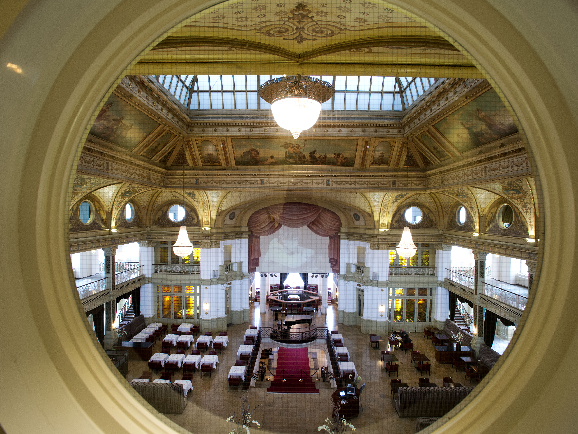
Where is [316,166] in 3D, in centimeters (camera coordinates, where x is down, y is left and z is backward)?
(-130, -72, -762)

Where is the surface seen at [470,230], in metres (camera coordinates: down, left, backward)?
(0.37, -5.17, -8.41)

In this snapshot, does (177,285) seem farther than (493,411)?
Yes

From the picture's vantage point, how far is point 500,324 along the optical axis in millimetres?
9278

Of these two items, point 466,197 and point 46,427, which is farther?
point 466,197

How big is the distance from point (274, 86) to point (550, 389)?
116 inches

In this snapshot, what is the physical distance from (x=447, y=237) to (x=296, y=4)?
931 cm

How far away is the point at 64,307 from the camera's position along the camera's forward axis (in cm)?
101

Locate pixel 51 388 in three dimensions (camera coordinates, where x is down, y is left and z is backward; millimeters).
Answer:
(543, 755, -948)

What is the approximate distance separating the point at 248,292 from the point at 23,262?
1038 centimetres

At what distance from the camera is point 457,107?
4.85 m

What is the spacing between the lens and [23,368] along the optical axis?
90 centimetres

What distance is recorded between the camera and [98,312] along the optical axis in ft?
26.3

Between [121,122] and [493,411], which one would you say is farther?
[121,122]

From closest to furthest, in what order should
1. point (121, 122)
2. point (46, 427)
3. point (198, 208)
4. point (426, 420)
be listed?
point (46, 427) < point (426, 420) < point (121, 122) < point (198, 208)

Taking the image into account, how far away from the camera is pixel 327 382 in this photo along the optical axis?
6841 millimetres

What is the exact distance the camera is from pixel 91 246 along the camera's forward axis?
736cm

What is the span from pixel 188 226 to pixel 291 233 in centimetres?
350

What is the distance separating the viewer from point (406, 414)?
218 inches

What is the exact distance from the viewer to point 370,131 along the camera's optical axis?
6697 mm

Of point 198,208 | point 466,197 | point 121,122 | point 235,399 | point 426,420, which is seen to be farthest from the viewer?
point 198,208

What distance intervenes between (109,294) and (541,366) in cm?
946

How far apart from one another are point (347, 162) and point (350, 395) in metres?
5.18
